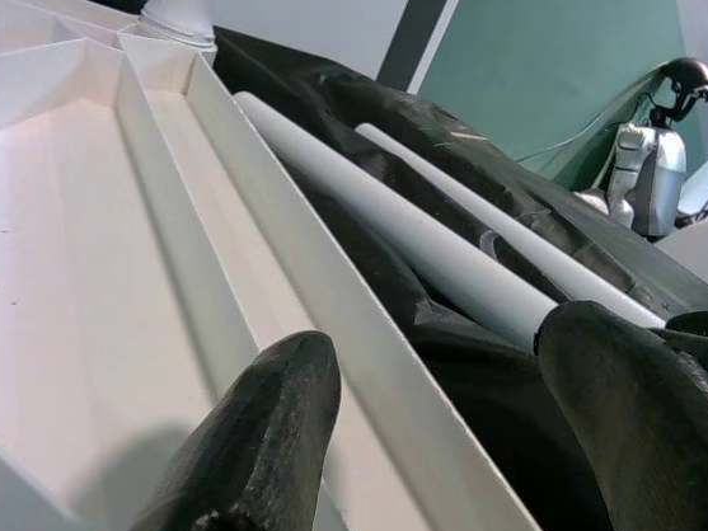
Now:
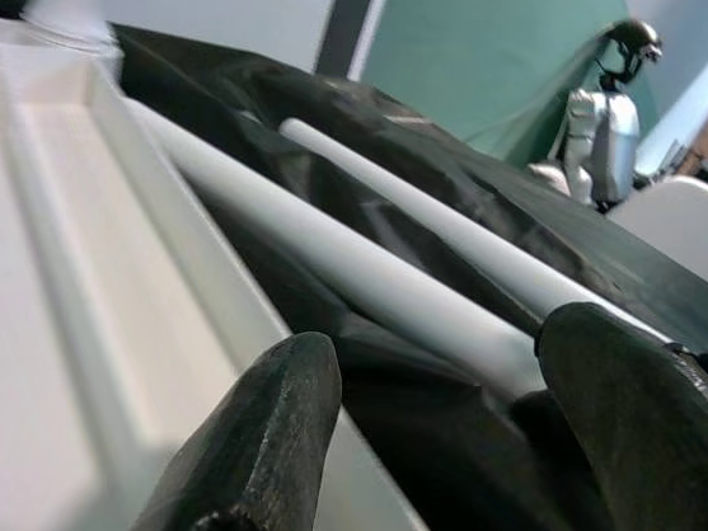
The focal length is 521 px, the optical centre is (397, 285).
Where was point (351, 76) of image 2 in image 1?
[408, 92]
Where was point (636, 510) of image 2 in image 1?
on the gripper
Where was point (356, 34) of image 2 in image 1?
[417, 52]
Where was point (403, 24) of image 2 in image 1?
[463, 46]
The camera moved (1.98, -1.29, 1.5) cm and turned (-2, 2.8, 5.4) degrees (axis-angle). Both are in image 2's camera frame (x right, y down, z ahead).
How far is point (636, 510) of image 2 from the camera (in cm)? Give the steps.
In image 1: it moves with the camera, so can't triangulate
Depth ≈ 7.3 cm
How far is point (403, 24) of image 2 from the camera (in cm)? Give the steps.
In image 1: (463, 46)
Lens distortion: small
Corrected for the turn = (463, 46) rotated by (2, -2.8, -5.4) degrees = (414, 21)
Disparity in x = 414 − 403 = 11 px
Pixels from centre = 414 − 397 = 17 px
Depth = (focal length × move right − pixels from centre × move ahead) ÷ disparity = (521 × 1.98 − 17 × 1.5) ÷ 11 = (1031.58 − 25.5) ÷ 11 = 1006.08 ÷ 11 = 91.5 cm
